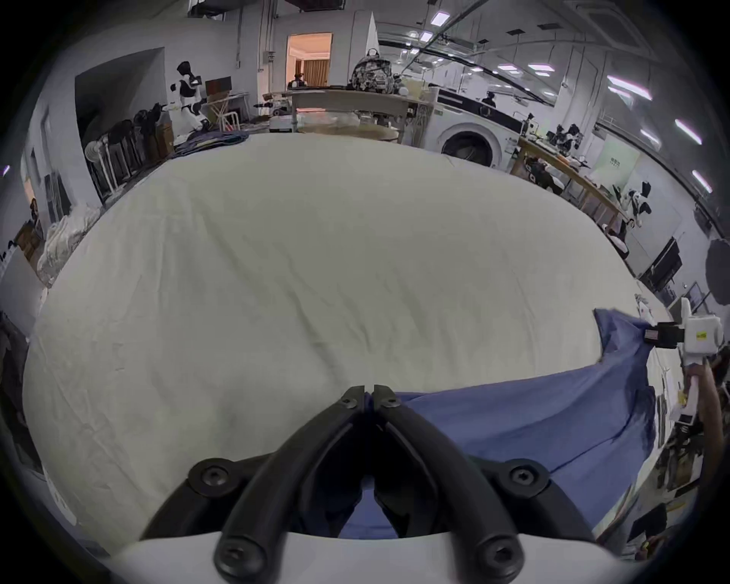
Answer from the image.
the spot at (336, 148) farther than the spot at (411, 219) by	19.9 cm
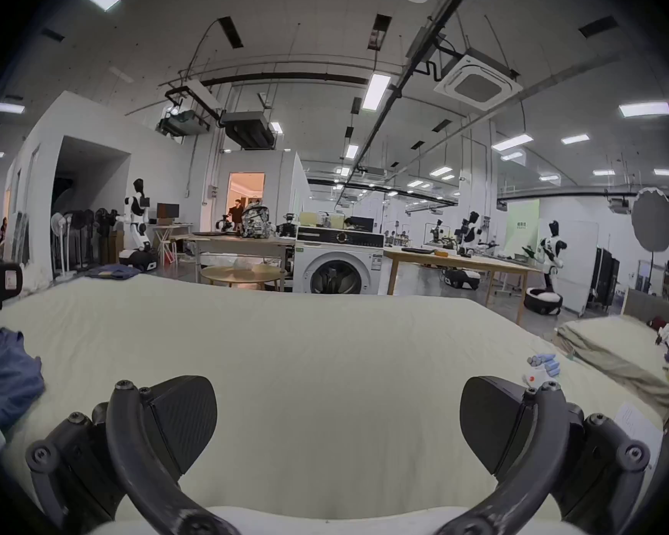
the spot at (335, 165) farther than the spot at (306, 274) by	669.8 cm
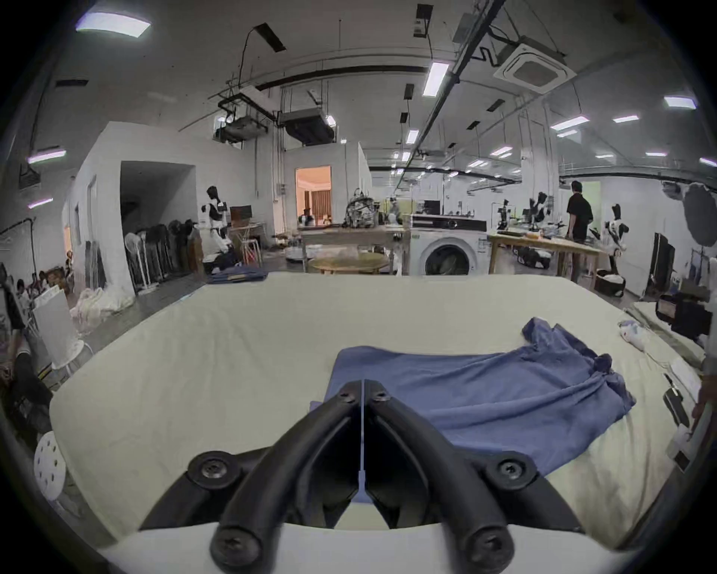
the spot at (220, 150) farther than the spot at (198, 281) by	100.1 cm
